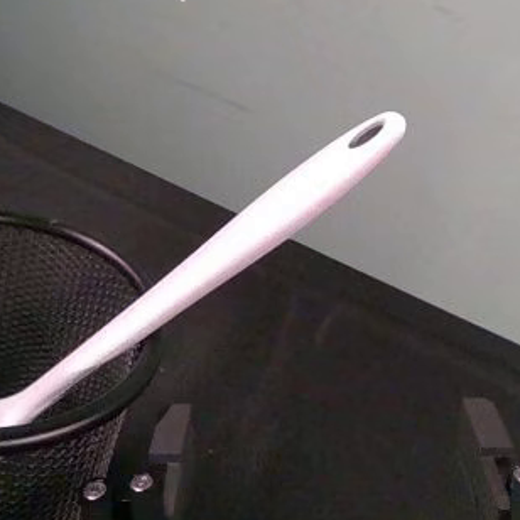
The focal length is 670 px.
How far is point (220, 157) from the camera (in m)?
0.79
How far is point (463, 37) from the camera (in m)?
0.66
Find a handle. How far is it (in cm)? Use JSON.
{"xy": [321, 181], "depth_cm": 16.8}
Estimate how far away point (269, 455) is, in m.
0.29
